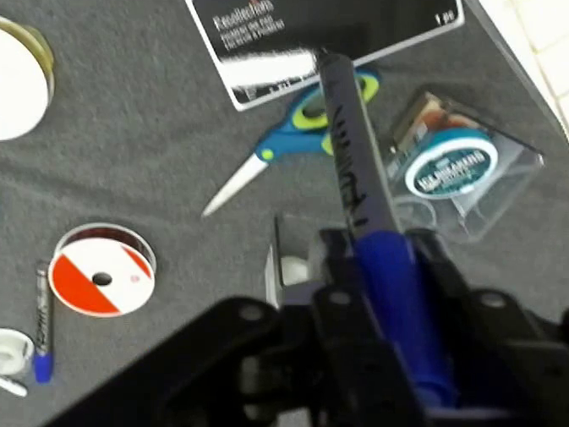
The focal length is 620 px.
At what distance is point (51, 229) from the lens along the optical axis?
1.936 feet

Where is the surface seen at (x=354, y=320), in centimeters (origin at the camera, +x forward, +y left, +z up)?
(12.0, -1.3, -2.1)

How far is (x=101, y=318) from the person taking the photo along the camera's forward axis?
0.667 metres

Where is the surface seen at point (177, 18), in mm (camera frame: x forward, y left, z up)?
(476, 83, 151)

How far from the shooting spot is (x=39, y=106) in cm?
49.7

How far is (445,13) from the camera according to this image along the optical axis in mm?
484

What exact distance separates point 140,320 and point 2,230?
0.569ft

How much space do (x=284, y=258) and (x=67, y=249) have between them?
210 mm

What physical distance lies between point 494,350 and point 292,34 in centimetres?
40.4

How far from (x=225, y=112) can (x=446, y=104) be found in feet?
0.609

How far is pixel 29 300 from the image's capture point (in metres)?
0.644

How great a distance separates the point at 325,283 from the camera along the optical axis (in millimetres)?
143

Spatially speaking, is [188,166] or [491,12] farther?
[188,166]

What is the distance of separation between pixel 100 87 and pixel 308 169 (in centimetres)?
19.4

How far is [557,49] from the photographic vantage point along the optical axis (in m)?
0.519

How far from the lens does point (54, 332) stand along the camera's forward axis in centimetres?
67.6

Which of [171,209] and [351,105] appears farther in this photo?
[171,209]

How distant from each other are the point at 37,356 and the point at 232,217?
0.953ft

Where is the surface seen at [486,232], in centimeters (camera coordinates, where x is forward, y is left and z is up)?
(63.3, -20.4, -2.0)

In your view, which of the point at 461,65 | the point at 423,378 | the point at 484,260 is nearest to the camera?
the point at 423,378

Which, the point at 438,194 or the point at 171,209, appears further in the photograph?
the point at 171,209

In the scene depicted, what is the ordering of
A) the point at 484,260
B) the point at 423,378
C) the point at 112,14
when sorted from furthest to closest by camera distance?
1. the point at 484,260
2. the point at 112,14
3. the point at 423,378

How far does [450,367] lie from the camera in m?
0.133
